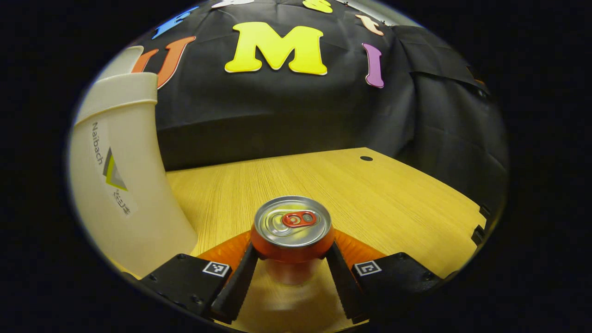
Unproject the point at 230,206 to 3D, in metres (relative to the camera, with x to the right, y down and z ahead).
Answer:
(-0.137, 0.089, 0.286)

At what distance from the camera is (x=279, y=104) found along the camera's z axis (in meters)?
0.442

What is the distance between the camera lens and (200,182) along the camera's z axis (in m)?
0.367

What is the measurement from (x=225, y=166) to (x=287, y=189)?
0.844 ft

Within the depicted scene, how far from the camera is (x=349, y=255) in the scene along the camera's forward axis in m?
0.088

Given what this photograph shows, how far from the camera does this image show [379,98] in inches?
19.79

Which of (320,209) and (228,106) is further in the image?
(228,106)

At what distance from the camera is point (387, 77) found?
44.7 centimetres

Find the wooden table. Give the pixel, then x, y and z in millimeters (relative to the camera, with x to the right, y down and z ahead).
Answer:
(379, 199), at (199, 78, 304)

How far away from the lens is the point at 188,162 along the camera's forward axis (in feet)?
1.352

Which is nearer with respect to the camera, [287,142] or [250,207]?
[250,207]

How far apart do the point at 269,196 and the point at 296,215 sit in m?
0.227

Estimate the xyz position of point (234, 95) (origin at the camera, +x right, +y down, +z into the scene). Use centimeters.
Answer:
(-18.4, -25.5, 37.0)

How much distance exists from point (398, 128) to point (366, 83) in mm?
298

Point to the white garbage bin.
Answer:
[120, 184]

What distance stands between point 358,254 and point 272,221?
7.2cm

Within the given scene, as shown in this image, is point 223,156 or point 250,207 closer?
point 250,207

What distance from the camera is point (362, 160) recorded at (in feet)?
1.723

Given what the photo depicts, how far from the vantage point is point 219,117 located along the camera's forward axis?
0.383m

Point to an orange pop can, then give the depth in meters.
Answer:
(292, 233), 0.095 meters
